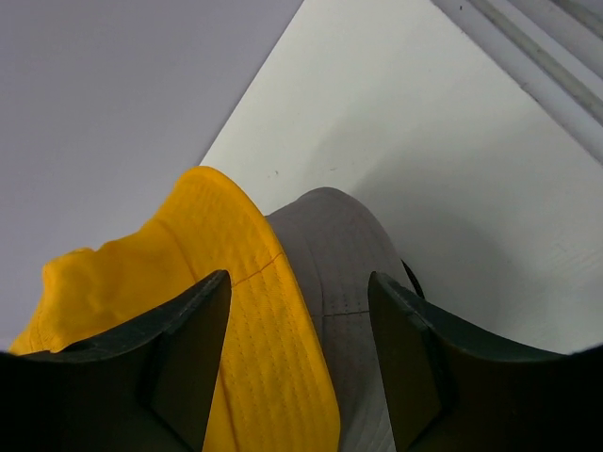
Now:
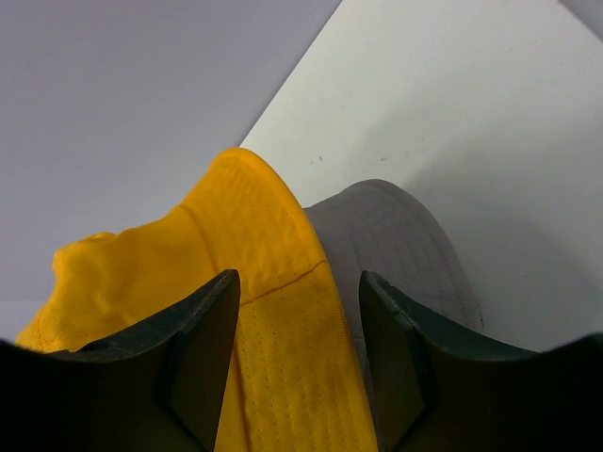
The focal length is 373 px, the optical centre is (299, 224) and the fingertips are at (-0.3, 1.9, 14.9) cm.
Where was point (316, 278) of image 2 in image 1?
[276, 267]
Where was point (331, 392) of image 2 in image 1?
[295, 357]
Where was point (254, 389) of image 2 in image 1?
[231, 363]
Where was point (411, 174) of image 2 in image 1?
[356, 181]
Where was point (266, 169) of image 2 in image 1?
[228, 183]
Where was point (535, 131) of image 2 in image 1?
[455, 139]
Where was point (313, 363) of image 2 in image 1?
[279, 336]
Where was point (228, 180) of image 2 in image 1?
[195, 194]
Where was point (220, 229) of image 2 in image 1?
[192, 235]
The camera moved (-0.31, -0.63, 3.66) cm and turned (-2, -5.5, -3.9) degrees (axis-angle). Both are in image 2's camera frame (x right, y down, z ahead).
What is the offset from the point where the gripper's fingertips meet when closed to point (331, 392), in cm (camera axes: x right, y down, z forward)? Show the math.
Same point in image 1: (295, 357)
Lens distortion: small
Without the rotation = (295, 357) rotated by (2, 5.5, 3.9) degrees = (322, 343)
Disparity in y = 343 - 392 = -49 px
Pixels from centre = 343 - 224 = 119 px
Depth = (focal length * move down - pixels from centre * move ahead) / disparity = (373 * (-0.63) - 119 * 3.66) / (-49) = (-234.99 - 435.54) / (-49) = -670.53 / (-49) = 13.7 cm
Right of the camera = (x - centre x) * depth / focal length = (331 - 299) * 13.7 / 373 = 1.2 cm
Down from the camera = (y - centre y) * depth / focal length = (392 - 224) * 13.7 / 373 = 6.2 cm
From the fingertips = (right, down, depth) - fingertips = (1.2, 6.2, 13.7) - (-0.3, 1.9, 14.9) = (1.5, 4.3, -1.2) cm
Between the fingers? no
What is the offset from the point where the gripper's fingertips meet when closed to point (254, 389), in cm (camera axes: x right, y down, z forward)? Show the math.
Same point in image 1: (231, 363)
Lens distortion: small
Without the rotation = (231, 363) rotated by (2, 5.5, 3.9) degrees = (259, 343)
Disparity in y = 343 - 389 = -46 px
Pixels from centre = 343 - 224 = 119 px
Depth = (focal length * move down - pixels from centre * move ahead) / disparity = (373 * (-0.63) - 119 * 3.66) / (-46) = (-234.99 - 435.54) / (-46) = -670.53 / (-46) = 14.6 cm
Right of the camera = (x - centre x) * depth / focal length = (254 - 299) * 14.6 / 373 = -1.8 cm
Down from the camera = (y - centre y) * depth / focal length = (389 - 224) * 14.6 / 373 = 6.5 cm
From the fingertips = (right, down, depth) - fingertips = (-1.8, 6.5, 14.6) - (-0.3, 1.9, 14.9) = (-1.5, 4.6, -0.3) cm
Between the fingers? no
